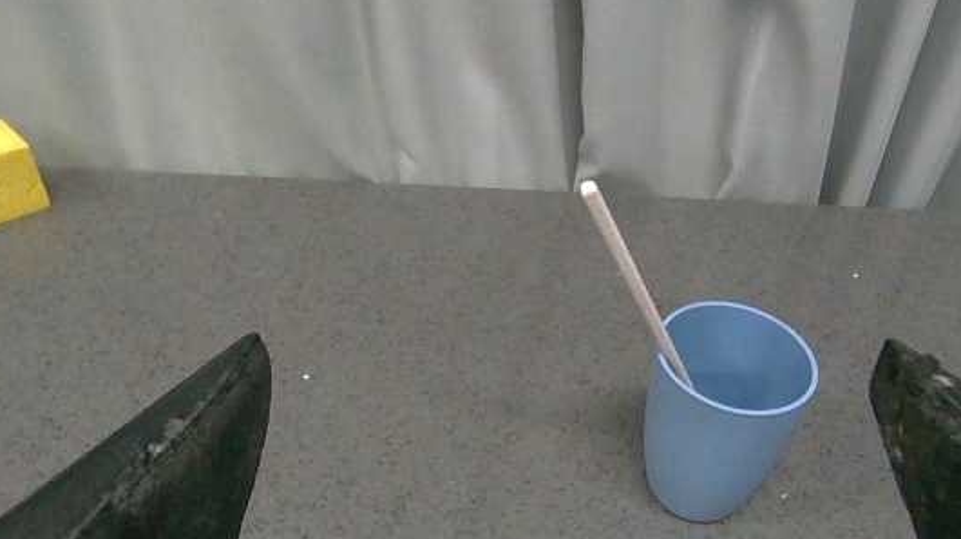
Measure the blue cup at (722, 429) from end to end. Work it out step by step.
Real span ≈ 11.9 cm
Edges: (699, 521), (753, 307)
Apparent span = sqrt((753 - 699)^2 + (521 - 307)^2) = 221 px
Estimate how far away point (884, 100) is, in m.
0.627
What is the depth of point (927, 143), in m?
0.658
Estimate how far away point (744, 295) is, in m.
0.577
